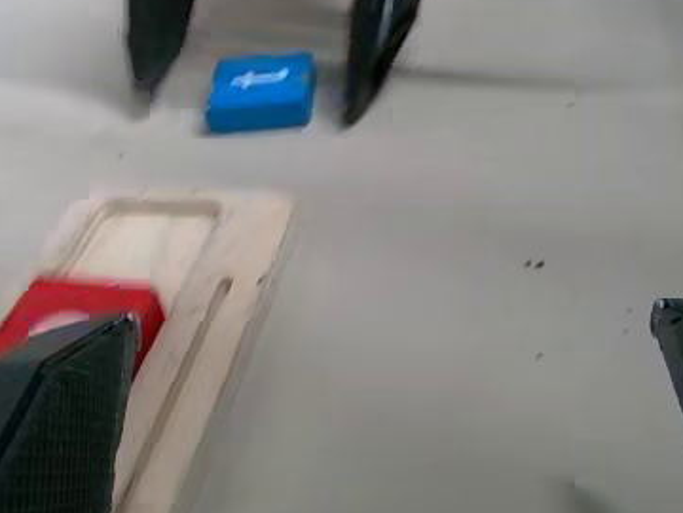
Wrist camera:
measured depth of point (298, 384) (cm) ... 14.1
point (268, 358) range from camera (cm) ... 14.8
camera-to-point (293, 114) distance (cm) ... 21.6
